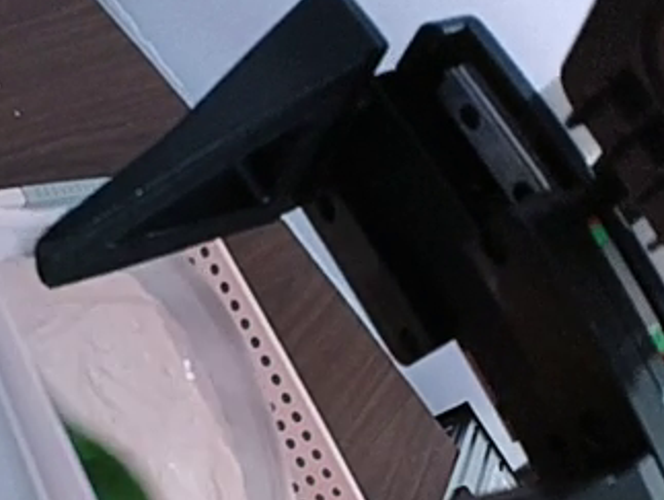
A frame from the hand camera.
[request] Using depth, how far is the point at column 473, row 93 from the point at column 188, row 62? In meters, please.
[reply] 0.666m
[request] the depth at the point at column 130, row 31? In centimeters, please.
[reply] 73.7cm
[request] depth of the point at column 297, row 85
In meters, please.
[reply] 0.126m
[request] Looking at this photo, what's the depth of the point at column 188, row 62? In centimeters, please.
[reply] 75.4cm
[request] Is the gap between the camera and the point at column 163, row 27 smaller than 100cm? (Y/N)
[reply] Y
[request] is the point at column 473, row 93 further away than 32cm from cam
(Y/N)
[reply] N
